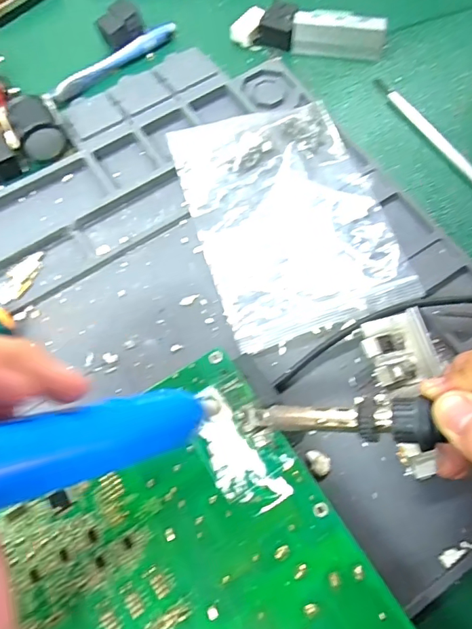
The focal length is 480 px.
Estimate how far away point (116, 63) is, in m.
0.377
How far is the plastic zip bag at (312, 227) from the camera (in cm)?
32.5
